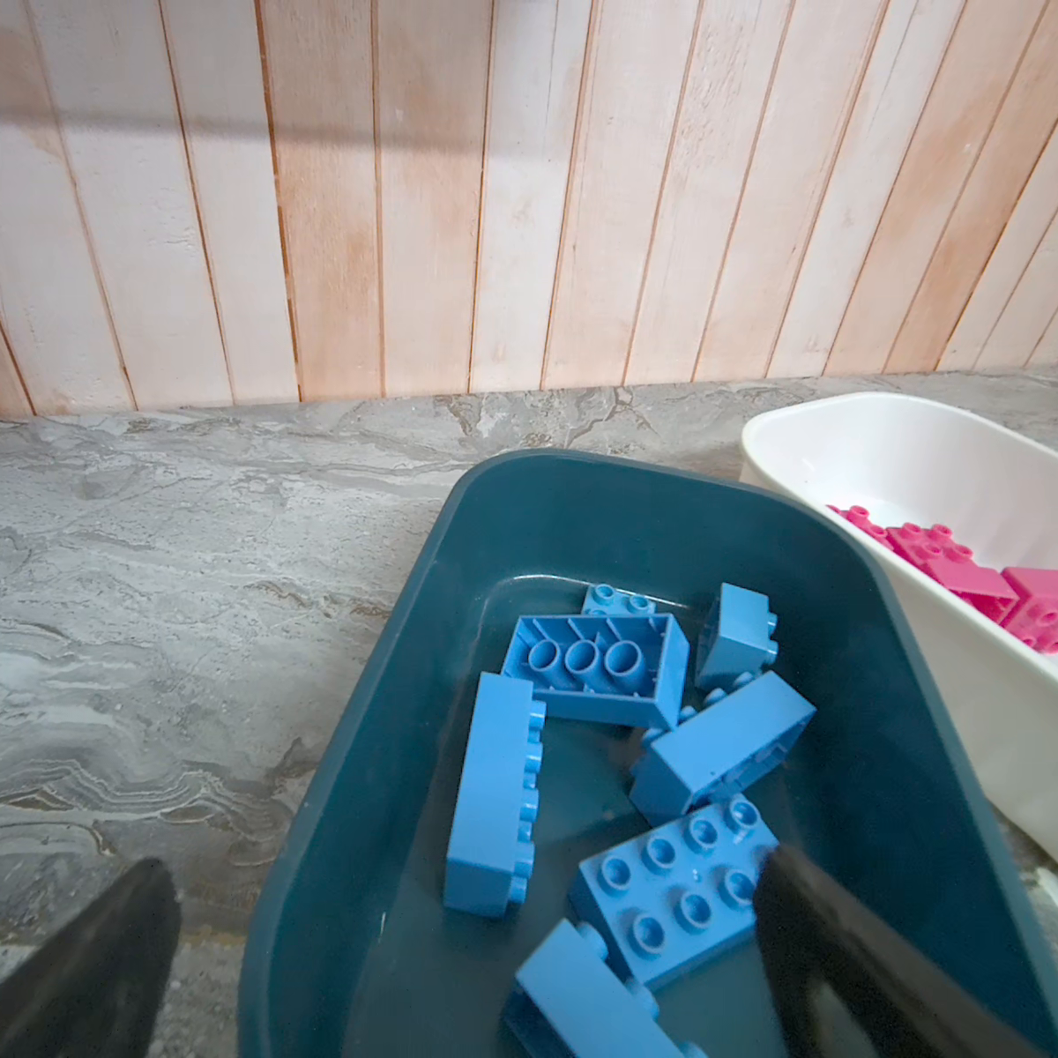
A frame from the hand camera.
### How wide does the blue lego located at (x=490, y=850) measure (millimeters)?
25 mm, roughly.

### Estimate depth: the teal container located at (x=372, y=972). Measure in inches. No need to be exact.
I'd estimate 7 in.

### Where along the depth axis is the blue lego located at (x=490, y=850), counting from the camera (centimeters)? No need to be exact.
About 17 cm from the camera.

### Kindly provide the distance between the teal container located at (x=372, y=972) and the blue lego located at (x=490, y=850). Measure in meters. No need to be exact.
Somewhere around 0.05 m.

